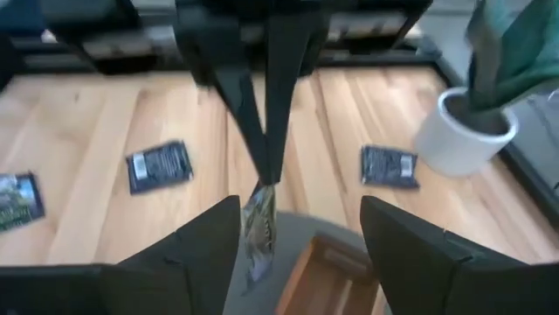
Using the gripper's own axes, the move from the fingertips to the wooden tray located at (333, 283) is forty-three millimetres to the right, one hundred fifty-six millimetres down and one hundred twenty-one millimetres forward.
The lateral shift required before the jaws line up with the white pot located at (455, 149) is two hundred nine millimetres to the right.
